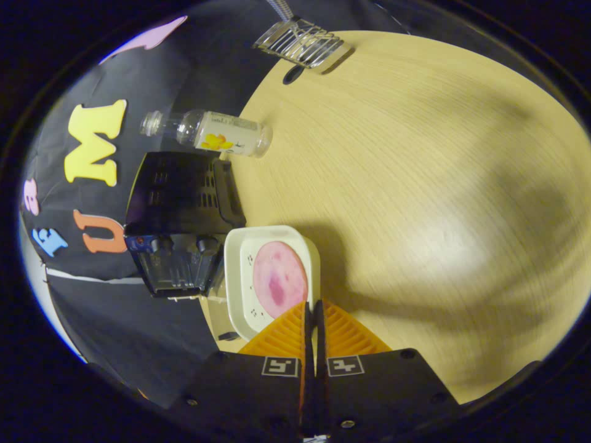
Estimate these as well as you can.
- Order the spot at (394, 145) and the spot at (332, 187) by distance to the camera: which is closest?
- the spot at (394, 145)
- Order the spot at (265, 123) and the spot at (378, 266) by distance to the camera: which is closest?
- the spot at (378, 266)
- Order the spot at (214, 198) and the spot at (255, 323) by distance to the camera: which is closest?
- the spot at (255, 323)
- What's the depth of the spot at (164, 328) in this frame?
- 73 cm
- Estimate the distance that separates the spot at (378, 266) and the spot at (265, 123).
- 30 cm
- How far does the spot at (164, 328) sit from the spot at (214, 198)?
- 99 cm
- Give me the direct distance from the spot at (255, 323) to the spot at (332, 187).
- 20 cm
